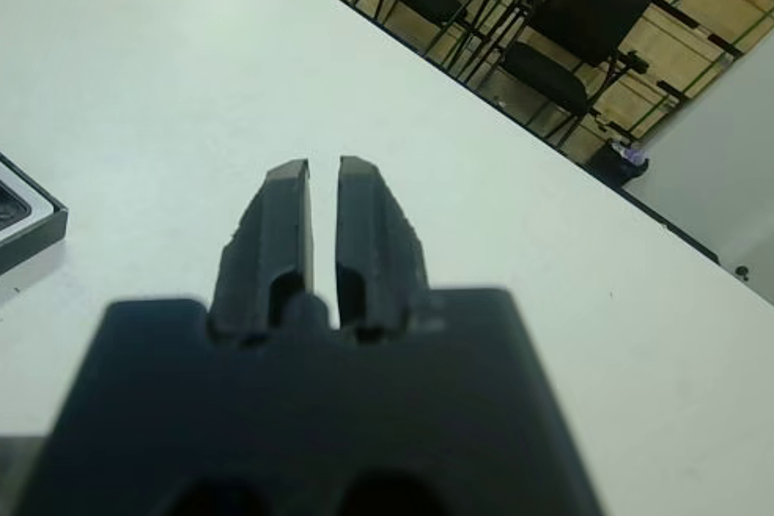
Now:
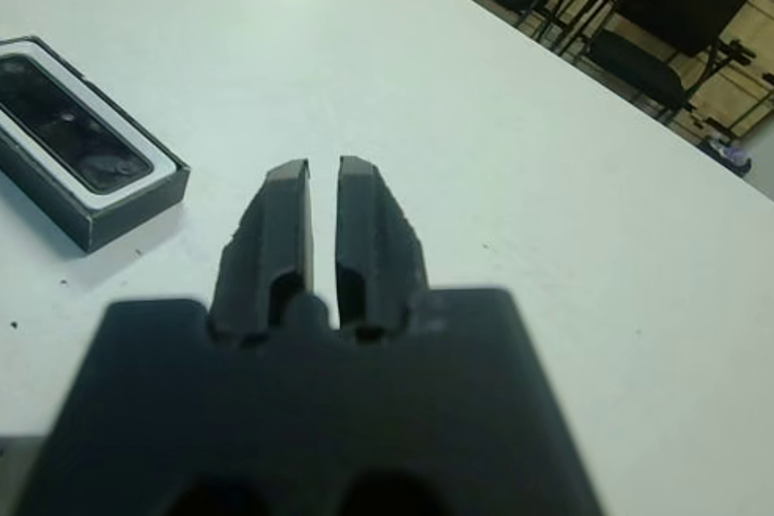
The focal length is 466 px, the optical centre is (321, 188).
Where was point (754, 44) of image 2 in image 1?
[648, 55]
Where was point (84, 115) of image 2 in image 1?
out of view
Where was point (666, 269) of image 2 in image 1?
[522, 273]
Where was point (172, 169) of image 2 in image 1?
[49, 211]
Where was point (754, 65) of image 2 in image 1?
[649, 73]
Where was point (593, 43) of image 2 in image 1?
[508, 53]
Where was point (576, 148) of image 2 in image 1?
[456, 166]
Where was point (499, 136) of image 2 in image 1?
[385, 158]
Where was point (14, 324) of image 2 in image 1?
out of view
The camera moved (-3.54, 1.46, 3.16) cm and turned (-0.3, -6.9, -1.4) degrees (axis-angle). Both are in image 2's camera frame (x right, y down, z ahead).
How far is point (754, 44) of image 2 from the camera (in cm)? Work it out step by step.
Match in image 1: (648, 55)
Lens distortion: too large to triangulate
Depth by eye ≈ 193.3 cm
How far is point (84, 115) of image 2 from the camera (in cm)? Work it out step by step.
Match in image 1: out of view, so can't triangulate
Depth by eye ≈ 19.9 cm
